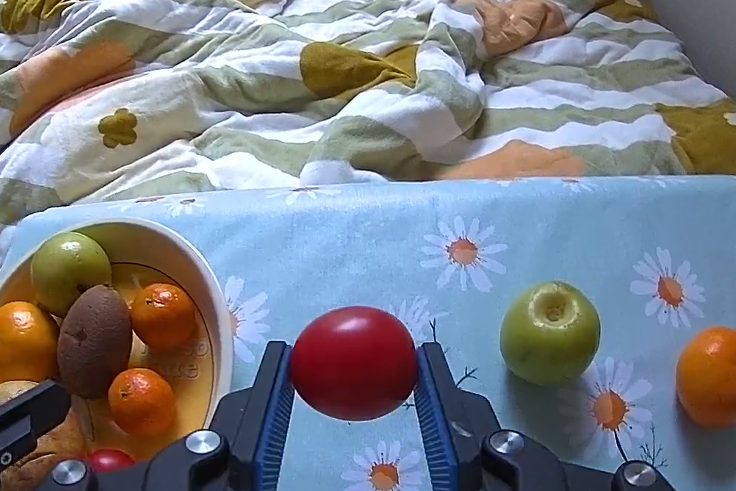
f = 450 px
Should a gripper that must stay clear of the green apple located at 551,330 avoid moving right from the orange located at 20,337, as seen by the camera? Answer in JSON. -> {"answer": "yes"}
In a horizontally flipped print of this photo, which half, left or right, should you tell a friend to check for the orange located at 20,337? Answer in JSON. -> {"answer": "right"}
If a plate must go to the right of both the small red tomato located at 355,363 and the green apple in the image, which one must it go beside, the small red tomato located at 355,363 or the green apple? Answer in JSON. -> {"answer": "the green apple"}
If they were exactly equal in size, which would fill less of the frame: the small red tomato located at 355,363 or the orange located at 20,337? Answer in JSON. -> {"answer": "the orange"}
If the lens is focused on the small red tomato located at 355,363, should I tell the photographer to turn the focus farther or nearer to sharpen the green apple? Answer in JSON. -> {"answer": "farther"}
